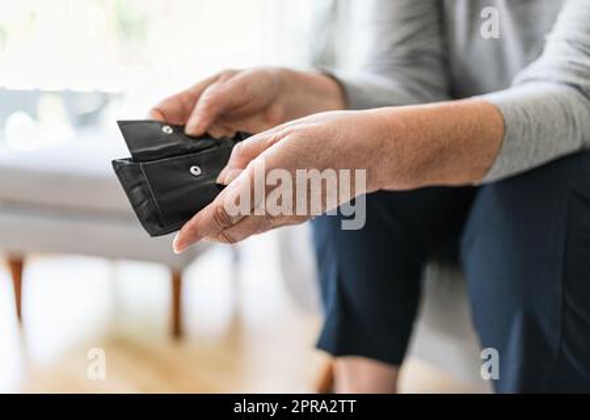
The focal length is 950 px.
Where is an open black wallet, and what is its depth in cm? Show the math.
Position in the image: (169, 172)
Edges: (130, 202), (244, 133)
Span in pixels = √((244 - 130)² + (202 - 133)²) = 133 px
Physical span ≈ 9.5 cm
Distance from the camera = focal length · physical span / span in pixels = 950 · 9.5 / 133 = 67.9 cm
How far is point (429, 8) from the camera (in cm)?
91.1
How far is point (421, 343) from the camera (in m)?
0.976
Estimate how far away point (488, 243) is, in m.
0.765
